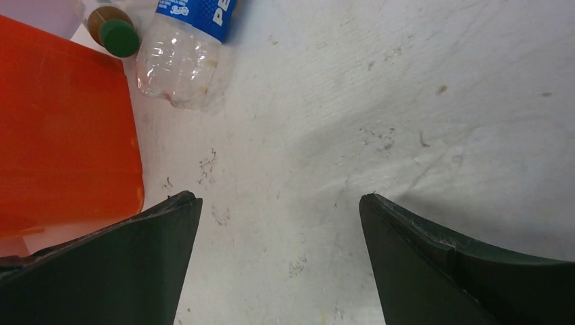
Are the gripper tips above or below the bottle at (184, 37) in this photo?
In the photo, the gripper tips are below the bottle at (184, 37).
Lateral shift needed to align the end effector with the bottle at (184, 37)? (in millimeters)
Around 77 mm to the left.
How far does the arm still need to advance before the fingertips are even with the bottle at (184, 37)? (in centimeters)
Looks like 14.5 cm.
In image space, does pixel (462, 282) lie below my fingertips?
Yes.
